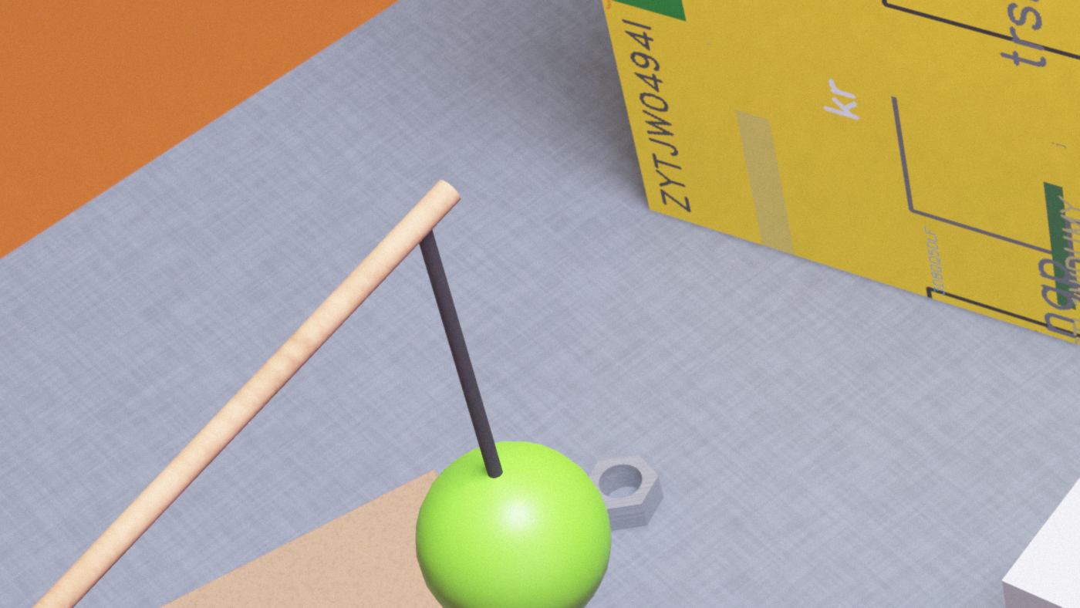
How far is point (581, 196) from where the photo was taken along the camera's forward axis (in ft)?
3.77

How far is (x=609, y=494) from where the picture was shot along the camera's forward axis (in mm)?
1064

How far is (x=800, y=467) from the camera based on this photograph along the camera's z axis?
3.470ft

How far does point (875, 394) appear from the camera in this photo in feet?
3.52

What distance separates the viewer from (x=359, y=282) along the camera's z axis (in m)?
0.67

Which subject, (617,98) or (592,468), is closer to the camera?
(592,468)

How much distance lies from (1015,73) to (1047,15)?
0.03 m

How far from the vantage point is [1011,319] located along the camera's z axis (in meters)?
1.08

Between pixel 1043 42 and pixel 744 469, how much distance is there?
0.528ft

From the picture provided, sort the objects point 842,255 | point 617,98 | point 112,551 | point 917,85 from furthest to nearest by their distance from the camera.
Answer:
1. point 617,98
2. point 842,255
3. point 917,85
4. point 112,551

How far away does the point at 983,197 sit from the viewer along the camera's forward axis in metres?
1.04

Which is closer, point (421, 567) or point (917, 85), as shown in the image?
point (421, 567)

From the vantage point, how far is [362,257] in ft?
3.77

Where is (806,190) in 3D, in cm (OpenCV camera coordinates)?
(7.9, -3.4, 108.7)

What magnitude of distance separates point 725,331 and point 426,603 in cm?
16.9

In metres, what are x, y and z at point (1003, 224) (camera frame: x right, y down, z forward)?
(0.133, -0.023, 1.048)

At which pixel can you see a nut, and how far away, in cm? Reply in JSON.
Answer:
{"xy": [628, 476], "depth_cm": 106.1}

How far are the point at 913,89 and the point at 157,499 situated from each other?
421mm
